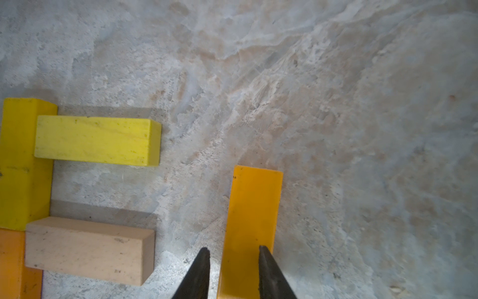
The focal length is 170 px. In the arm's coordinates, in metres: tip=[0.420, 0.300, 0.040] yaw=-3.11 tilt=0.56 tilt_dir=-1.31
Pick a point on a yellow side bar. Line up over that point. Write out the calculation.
Yellow side bar: pixel (33, 171)
Where the gripper would land: (233, 251)
Error right in the image ≈ -0.151 m
Error up in the image ≈ 0.044 m
Image right, in the arm's axes = (cos(yaw), sin(yaw)) = (cos(-3.11), sin(-3.11)) = (-1.000, -0.032)
Image up, in the arm's axes = (-sin(yaw), cos(yaw)) = (0.032, -1.000)
Move = error right × image right + error up × image up = -0.151 × (-1.000, -0.032) + 0.044 × (0.032, -1.000) = (0.152, -0.039) m
Goal = tip + move = (0.420, 0.300) + (0.152, -0.039) = (0.572, 0.261) m
Distance to move = √(0.152² + (-0.039)²) = 0.157 m
Already lined up (within 0.02 m)? 0.157 ≥ 0.02, so no
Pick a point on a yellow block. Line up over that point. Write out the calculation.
Yellow block: pixel (256, 183)
Where the gripper would land: (233, 251)
Error right in the image ≈ 0.013 m
Error up in the image ≈ 0.038 m
Image right, in the arm's axes = (cos(yaw), sin(yaw)) = (cos(-3.11), sin(-3.11)) = (-1.000, -0.032)
Image up, in the arm's axes = (-sin(yaw), cos(yaw)) = (0.032, -1.000)
Move = error right × image right + error up × image up = 0.013 × (-1.000, -0.032) + 0.038 × (0.032, -1.000) = (-0.012, -0.038) m
Goal = tip + move = (0.420, 0.300) + (-0.012, -0.038) = (0.408, 0.262) m
Distance to move = √((-0.012)² + (-0.038)²) = 0.040 m
Already lined up (within 0.02 m)? 0.040 ≥ 0.02, so no
